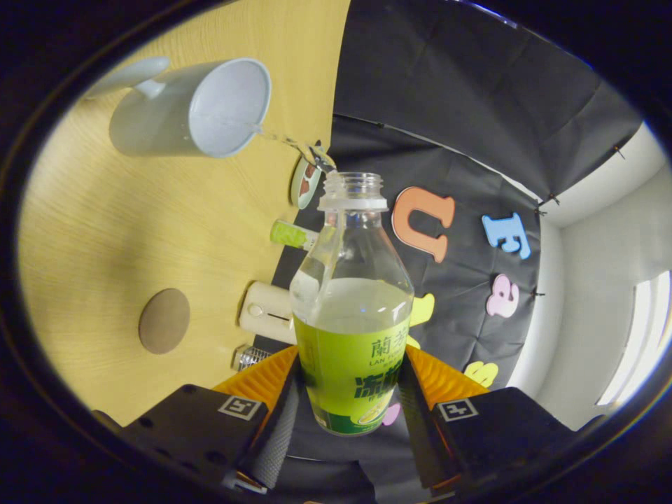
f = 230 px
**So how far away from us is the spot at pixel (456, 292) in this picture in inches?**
around 31.3 inches

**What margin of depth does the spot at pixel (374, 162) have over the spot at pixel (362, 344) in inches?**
around 30.0 inches

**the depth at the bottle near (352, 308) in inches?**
around 3.6 inches

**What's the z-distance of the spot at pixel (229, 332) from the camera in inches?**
around 22.0 inches

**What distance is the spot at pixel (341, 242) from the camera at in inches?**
around 4.0 inches

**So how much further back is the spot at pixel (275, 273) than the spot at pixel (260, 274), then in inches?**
around 7.4 inches

